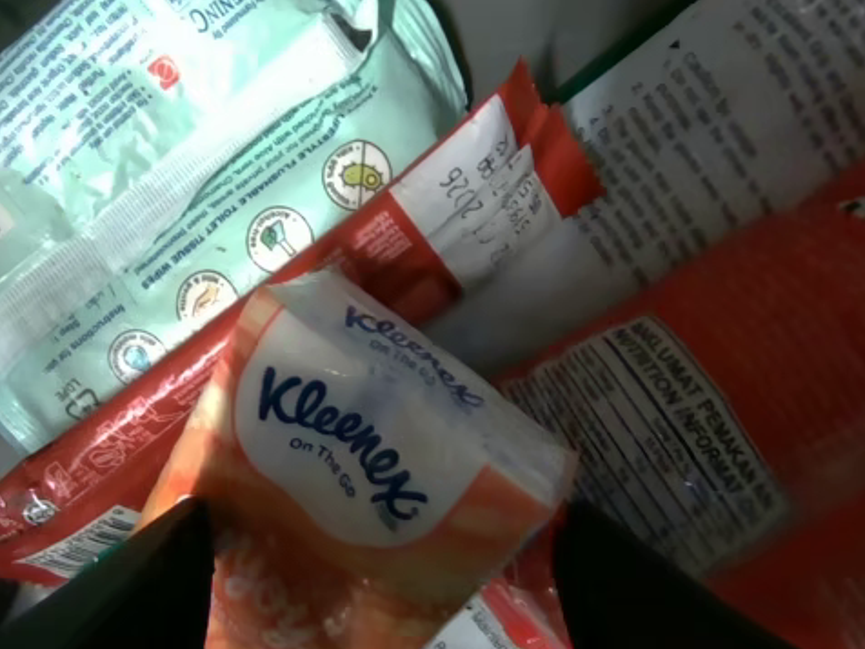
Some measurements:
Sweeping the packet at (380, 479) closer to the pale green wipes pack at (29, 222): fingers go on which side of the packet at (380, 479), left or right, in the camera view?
right

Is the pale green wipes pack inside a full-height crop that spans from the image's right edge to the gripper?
no

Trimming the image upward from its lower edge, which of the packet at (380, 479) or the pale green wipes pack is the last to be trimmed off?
the pale green wipes pack

